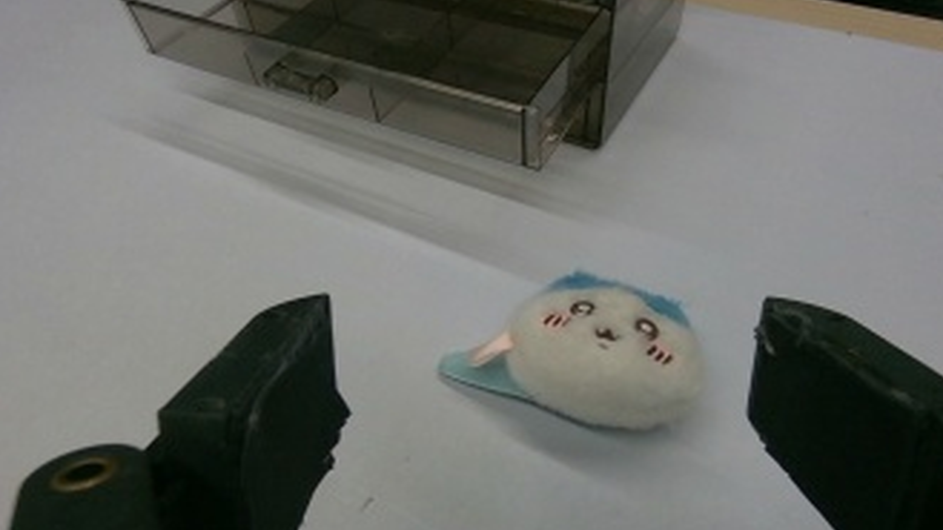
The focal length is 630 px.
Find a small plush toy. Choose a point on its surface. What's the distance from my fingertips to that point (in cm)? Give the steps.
Where the fingertips would meet: at (538, 330), depth: about 11.2 cm
Small plush toy: at (606, 348), depth: about 19.1 cm
Ahead = object depth - fingertip depth = 19.1 - 11.2 = 7.9 cm
Right of the fingertips: about 2.7 cm
Down from the fingertips: about 1.0 cm
Straight-line distance = sqrt(ahead^2 + right^2 + down^2) = sqrt(7.9^2 + 2.7^2 + 1.0^2) = 8.4 cm
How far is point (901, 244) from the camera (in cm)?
26.2
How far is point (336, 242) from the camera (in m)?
0.275
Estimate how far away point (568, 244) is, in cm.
27.0
